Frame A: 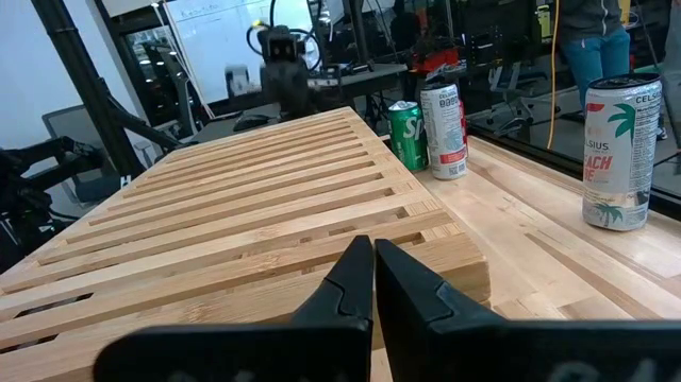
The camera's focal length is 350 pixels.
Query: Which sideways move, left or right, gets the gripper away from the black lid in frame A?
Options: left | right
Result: left
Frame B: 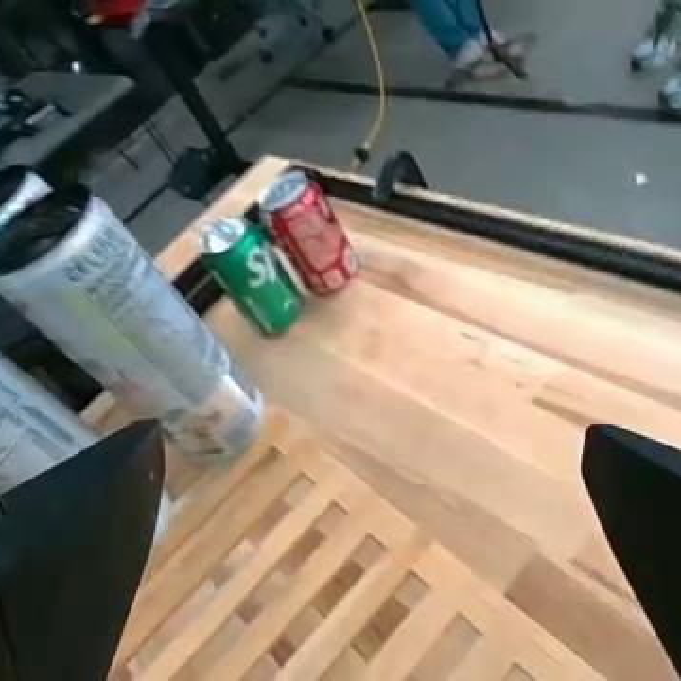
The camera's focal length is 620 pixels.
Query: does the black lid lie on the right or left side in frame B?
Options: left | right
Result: left
